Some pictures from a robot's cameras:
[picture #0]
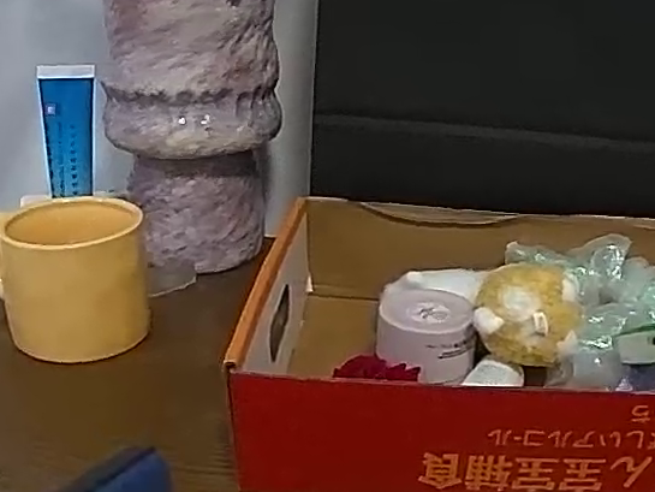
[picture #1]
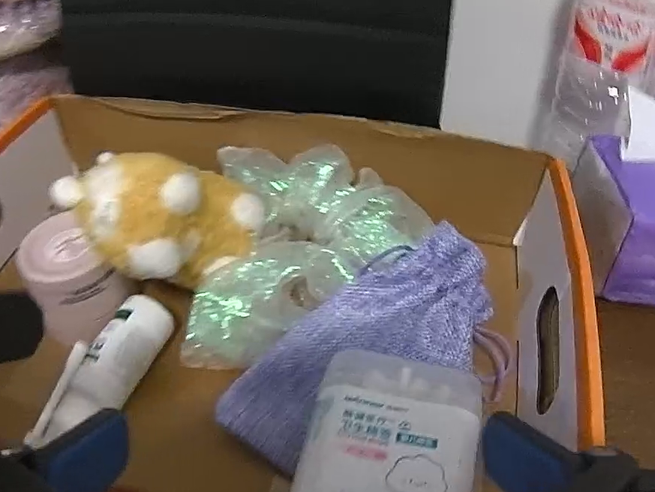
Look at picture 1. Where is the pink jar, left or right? left
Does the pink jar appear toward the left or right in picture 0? right
